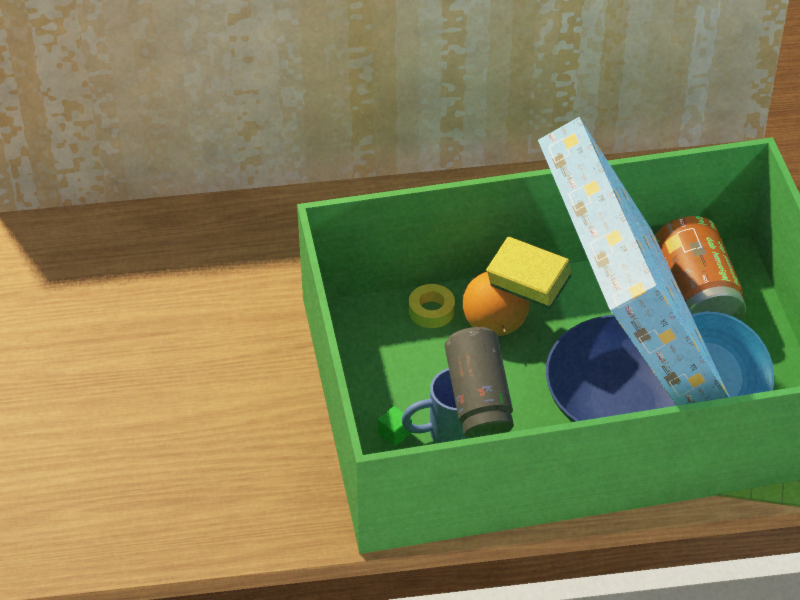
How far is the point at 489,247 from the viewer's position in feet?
8.221

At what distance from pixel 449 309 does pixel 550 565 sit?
920 mm

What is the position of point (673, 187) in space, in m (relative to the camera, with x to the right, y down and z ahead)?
(0.343, -0.141, 2.491)

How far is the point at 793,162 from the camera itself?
3.915 meters

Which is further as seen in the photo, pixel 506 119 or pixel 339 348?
pixel 506 119

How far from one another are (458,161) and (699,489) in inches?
26.68

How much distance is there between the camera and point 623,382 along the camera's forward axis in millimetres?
2417

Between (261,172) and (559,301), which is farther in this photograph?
(261,172)

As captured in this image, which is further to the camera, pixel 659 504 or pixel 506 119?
pixel 506 119

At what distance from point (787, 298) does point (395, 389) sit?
0.506 meters

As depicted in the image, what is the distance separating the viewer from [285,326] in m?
2.490

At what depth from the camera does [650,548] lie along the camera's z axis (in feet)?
10.809

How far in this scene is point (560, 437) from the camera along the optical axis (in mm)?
2169

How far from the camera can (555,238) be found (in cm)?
251.8

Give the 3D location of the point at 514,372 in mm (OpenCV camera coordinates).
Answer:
(140, 89, 2434)

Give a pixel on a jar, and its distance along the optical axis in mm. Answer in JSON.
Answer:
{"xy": [479, 382], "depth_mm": 2243}

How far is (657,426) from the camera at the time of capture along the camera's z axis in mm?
2189

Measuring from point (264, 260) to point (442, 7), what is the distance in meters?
0.399
